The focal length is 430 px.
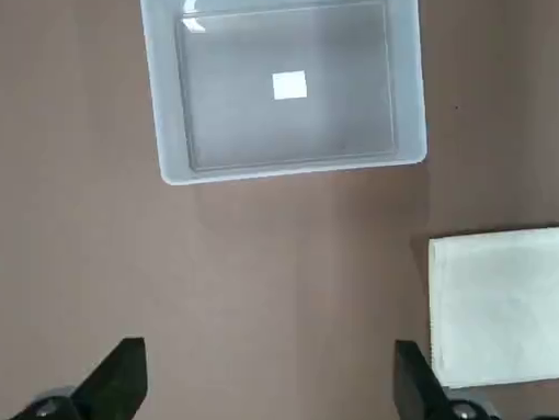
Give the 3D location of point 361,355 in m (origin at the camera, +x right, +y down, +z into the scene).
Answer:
(0.124, 0.221, 0.639)

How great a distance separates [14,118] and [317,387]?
59.4 centimetres

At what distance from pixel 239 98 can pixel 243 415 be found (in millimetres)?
477

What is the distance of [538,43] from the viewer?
584 mm

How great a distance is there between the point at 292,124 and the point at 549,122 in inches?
14.64

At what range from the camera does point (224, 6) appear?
1.902 ft

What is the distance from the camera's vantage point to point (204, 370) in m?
0.649

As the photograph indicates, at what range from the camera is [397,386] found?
131 millimetres

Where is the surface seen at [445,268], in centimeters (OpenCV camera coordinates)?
(24.3, 8.5, 61.2)

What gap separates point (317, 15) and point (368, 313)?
436 mm

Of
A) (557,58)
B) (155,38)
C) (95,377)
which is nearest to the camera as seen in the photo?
(95,377)

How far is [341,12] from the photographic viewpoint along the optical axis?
590 millimetres

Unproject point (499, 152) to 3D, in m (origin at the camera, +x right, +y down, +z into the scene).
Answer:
(0.318, -0.083, 0.602)

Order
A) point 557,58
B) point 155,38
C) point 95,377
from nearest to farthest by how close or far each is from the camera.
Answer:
1. point 95,377
2. point 155,38
3. point 557,58

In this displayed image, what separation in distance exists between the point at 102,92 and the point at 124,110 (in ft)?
0.129

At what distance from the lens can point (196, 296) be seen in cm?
63.8

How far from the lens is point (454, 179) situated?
608mm

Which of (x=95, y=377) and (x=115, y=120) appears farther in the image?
(x=115, y=120)

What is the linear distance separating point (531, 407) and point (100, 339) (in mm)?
669

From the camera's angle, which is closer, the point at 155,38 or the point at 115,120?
the point at 155,38

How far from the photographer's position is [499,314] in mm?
614

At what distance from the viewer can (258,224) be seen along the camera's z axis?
2.046ft
